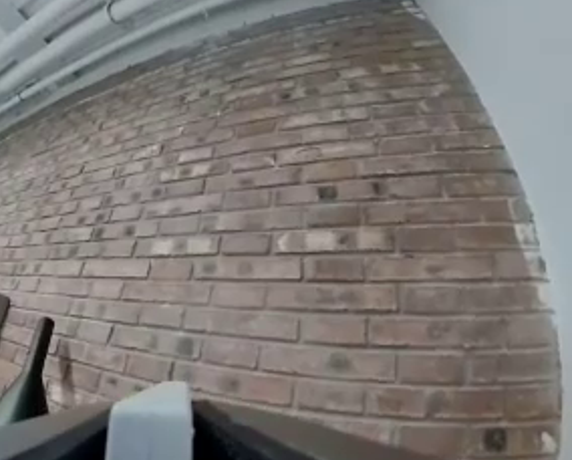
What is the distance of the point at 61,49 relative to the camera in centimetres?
109.3

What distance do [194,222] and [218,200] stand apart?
0.08 meters

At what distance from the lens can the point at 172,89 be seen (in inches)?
42.24

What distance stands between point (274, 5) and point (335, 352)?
135.3 cm

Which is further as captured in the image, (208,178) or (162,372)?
(208,178)

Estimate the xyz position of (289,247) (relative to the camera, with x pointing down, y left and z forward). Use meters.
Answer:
(0.035, -0.007, 0.660)

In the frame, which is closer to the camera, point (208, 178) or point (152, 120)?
point (208, 178)

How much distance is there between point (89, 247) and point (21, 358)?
0.41m

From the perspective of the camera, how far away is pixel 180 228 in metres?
0.73

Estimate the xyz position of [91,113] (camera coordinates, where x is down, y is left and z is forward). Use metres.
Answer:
(-0.568, 0.842, 1.161)

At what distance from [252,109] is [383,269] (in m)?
0.59

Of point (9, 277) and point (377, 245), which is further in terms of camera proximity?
point (9, 277)

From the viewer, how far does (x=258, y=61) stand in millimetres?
1037

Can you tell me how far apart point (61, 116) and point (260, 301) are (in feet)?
4.86

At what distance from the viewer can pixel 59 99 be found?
4.532ft

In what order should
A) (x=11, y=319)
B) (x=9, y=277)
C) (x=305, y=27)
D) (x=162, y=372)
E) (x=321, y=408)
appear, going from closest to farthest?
(x=321, y=408), (x=162, y=372), (x=11, y=319), (x=9, y=277), (x=305, y=27)

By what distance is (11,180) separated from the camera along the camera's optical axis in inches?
42.53

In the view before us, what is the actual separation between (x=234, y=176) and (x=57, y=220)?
0.65 meters

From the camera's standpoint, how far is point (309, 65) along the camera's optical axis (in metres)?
0.96

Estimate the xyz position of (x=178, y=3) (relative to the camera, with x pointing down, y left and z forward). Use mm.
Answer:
(-977, 369, 1097)

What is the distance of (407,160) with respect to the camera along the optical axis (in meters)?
0.72

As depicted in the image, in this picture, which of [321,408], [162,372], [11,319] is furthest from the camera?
[11,319]

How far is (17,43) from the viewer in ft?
3.27
